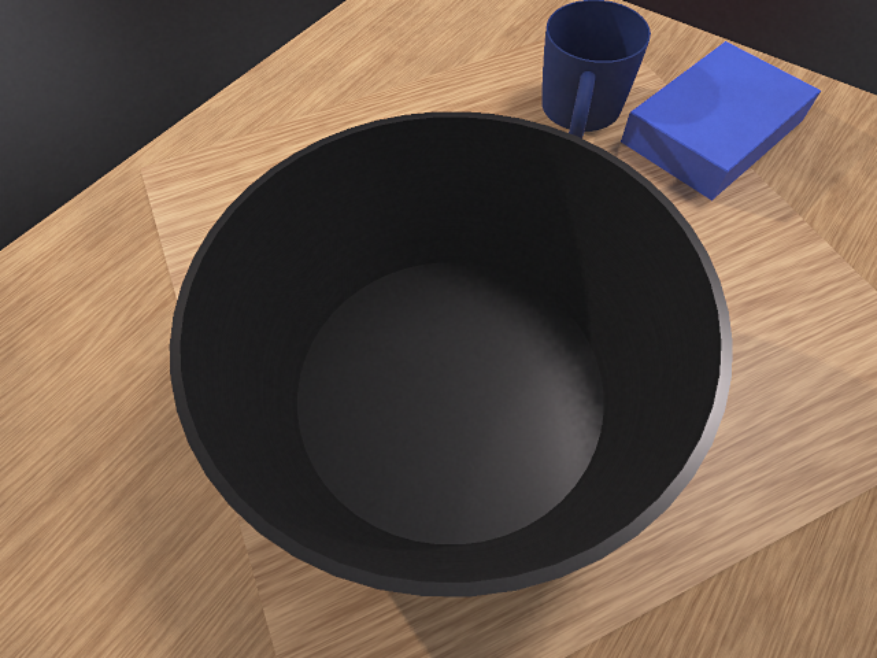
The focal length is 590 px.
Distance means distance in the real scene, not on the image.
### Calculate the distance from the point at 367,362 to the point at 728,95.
12.5 in

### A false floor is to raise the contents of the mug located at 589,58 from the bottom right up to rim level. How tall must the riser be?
2.2 in

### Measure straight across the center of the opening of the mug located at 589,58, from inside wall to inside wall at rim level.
2.7 in

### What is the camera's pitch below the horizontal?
60 deg

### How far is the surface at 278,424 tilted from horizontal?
69 deg

